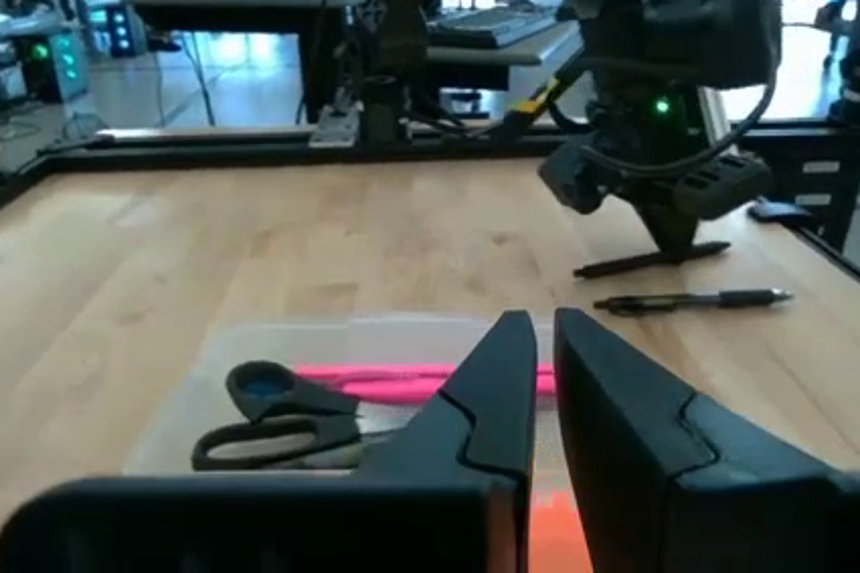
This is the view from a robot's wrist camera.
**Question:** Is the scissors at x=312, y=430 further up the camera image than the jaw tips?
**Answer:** no

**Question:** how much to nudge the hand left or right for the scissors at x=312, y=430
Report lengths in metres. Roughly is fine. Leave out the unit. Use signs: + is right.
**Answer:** -0.09

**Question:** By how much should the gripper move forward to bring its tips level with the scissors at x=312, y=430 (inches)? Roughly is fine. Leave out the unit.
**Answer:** 7

